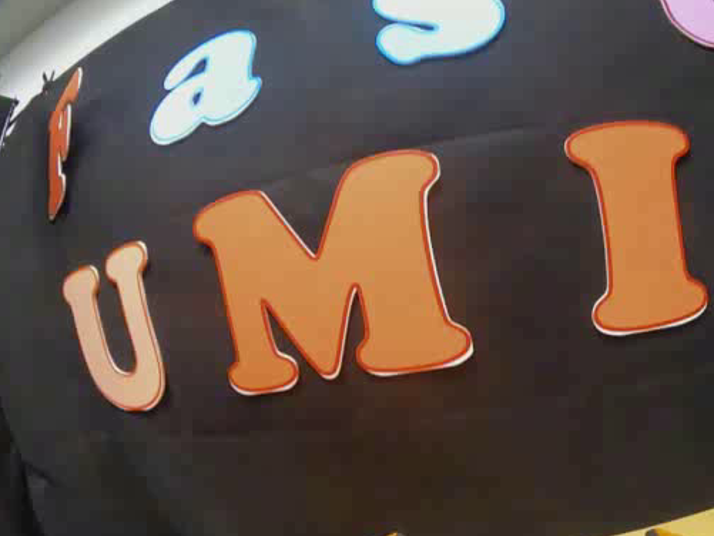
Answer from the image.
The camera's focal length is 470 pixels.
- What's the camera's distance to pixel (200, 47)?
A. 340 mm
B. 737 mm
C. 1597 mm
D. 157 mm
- B.
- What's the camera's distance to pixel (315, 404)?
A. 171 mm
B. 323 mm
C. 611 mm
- C.
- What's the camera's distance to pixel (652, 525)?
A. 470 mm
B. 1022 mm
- A.
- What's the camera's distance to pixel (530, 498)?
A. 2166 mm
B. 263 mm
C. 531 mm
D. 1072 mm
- C.
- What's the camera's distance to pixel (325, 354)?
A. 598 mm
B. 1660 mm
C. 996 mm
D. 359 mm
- A.
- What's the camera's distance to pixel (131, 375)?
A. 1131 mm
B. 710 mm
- B.
